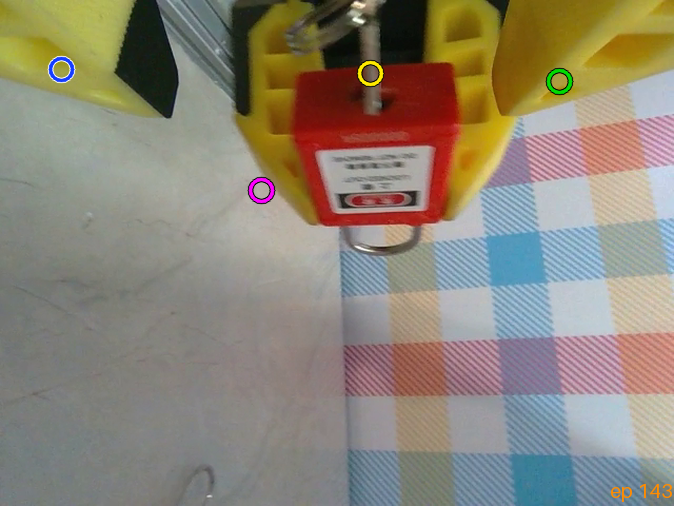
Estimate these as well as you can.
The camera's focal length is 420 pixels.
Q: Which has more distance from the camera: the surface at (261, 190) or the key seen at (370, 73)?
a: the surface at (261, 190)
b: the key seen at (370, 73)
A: a
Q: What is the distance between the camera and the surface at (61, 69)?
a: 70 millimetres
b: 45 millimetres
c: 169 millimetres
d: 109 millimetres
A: a
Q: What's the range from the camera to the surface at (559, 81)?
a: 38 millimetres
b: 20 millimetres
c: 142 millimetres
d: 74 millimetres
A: d
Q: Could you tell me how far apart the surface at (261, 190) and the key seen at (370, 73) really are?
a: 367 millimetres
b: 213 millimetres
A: a
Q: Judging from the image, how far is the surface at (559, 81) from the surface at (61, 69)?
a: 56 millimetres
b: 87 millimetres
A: b
